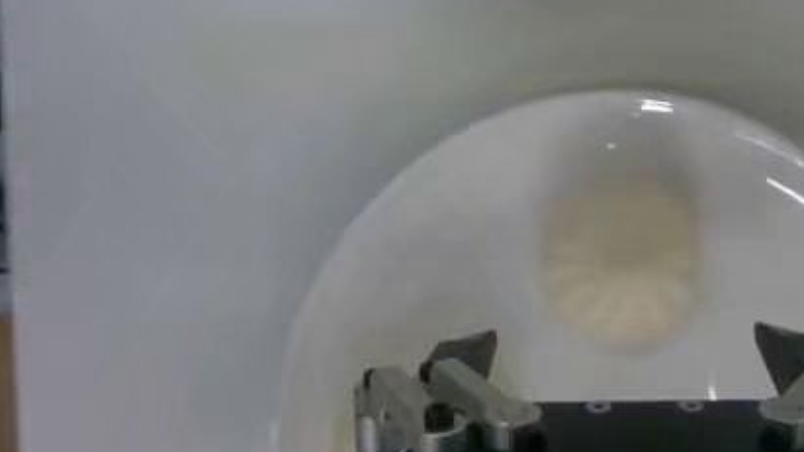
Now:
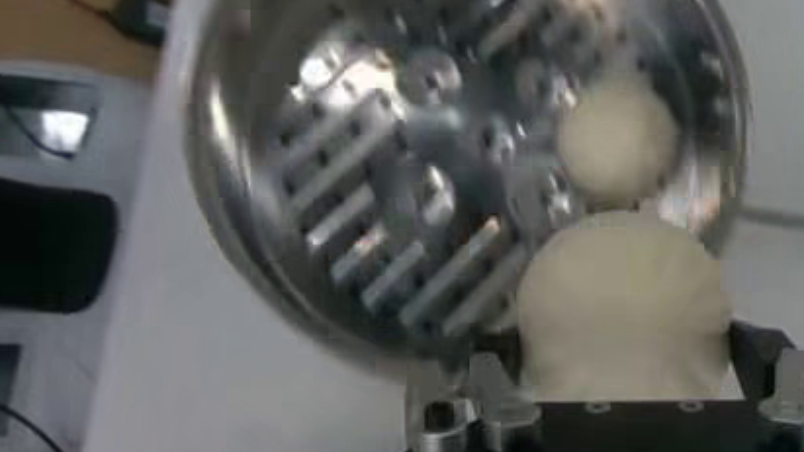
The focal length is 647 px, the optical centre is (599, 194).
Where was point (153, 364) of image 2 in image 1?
[86, 28]
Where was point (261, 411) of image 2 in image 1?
[266, 84]
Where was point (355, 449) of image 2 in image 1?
[419, 127]
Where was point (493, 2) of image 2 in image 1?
out of view
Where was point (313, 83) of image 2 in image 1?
out of view
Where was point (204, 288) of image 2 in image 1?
out of view
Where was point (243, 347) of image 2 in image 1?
out of view
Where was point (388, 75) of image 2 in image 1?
out of view
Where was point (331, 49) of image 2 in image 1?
out of view
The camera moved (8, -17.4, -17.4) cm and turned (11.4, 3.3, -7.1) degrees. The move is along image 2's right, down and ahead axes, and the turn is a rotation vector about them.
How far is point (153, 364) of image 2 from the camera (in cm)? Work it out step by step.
In image 1: (86, 28)
Lens distortion: small
With the camera's turn undone = (86, 28) rotated by (-11.4, -3.3, 7.1) degrees = (62, 91)
Shift in y = 91 - 364 = -273 px
Pixels from centre = 91 - 194 = -103 px
Depth = (focal length · move down - pixels from centre · move ahead) / shift = (647 · (-17.4) - (-103) · (-17.4)) / (-273) = (-11257.8 - 1792.2) / (-273) = -13050 / (-273) = 47.8 cm
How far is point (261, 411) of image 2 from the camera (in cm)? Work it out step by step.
In image 1: (266, 84)
Lens distortion: small
With the camera's turn undone = (266, 84) rotated by (-11.4, -3.3, 7.1) degrees = (233, 169)
Shift in y = 169 - 411 = -242 px
Pixels from centre = 169 - 194 = -25 px
Depth = (focal length · move down - pixels from centre · move ahead) / shift = (647 · (-17.4) - (-25) · (-17.4)) / (-242) = (-11257.8 - 435) / (-242) = -11692.8 / (-242) = 48.3 cm
